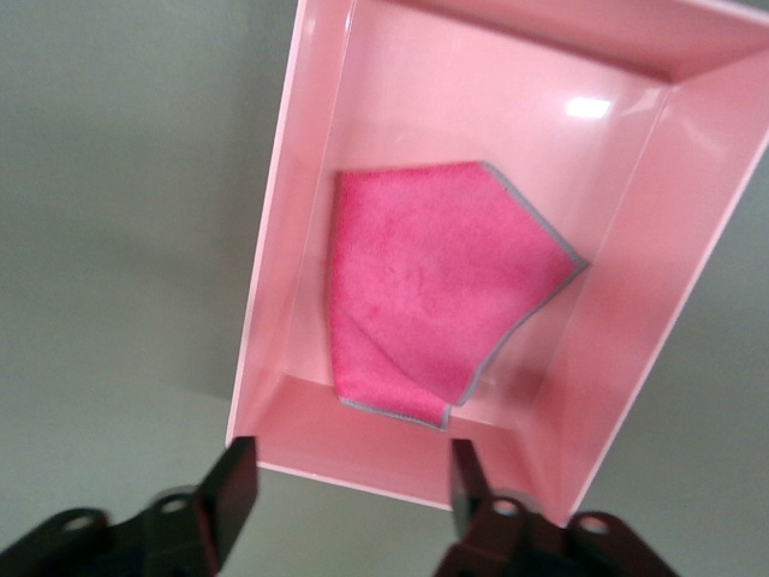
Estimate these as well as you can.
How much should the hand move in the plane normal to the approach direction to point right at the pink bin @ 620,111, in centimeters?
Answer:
Right 17.3 centimeters, up 16.4 centimeters.
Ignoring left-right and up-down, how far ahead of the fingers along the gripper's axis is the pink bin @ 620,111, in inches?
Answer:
6.8 inches.
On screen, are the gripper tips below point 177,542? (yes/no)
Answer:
No.
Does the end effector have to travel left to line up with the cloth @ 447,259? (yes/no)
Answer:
No.
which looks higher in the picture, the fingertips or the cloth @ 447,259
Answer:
The cloth @ 447,259.
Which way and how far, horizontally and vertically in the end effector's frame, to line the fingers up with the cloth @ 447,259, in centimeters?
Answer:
Right 5.8 centimeters, up 6.1 centimeters.
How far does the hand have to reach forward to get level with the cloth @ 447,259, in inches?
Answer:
7.8 inches.
